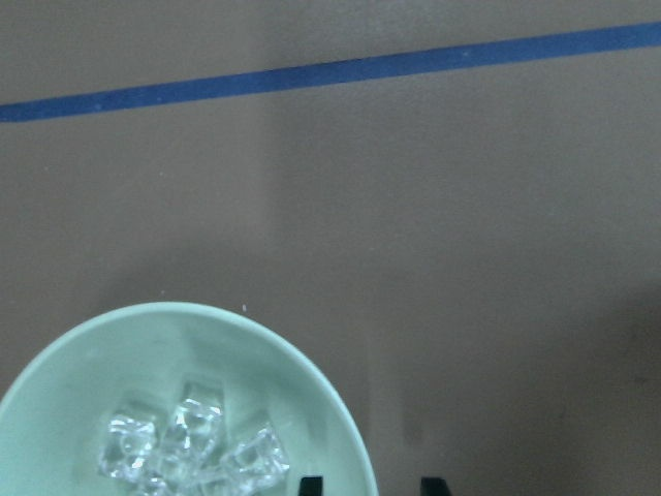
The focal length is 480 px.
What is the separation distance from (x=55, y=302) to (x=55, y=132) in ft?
0.266

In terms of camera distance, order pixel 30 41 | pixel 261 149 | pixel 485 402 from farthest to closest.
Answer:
pixel 30 41 > pixel 261 149 > pixel 485 402

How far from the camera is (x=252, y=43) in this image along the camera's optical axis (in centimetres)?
21.9

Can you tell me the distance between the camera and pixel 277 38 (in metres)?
0.218

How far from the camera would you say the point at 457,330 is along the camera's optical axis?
0.645ft

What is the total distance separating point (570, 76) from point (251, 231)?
15.1cm

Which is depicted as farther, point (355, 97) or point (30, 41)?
point (30, 41)

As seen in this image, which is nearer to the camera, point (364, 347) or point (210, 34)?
point (364, 347)

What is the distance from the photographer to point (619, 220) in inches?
7.56

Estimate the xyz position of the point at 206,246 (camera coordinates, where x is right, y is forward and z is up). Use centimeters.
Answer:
(-5.6, 21.4, 0.0)

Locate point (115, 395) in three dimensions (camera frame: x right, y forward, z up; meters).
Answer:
(-0.094, 0.207, -0.064)

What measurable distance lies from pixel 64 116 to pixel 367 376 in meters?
0.188

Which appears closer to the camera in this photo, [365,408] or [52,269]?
[365,408]

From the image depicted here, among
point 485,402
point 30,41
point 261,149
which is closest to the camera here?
point 485,402

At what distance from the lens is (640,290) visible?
7.43 inches

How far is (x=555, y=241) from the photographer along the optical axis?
19.4 cm

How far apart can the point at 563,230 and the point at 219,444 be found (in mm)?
168

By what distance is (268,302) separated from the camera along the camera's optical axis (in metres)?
0.208

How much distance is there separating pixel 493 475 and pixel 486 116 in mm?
147

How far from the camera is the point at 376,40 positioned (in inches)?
8.33

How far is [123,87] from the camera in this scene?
0.743 feet

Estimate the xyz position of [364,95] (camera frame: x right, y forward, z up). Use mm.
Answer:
(14, 210, 66)

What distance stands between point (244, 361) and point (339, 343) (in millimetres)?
41
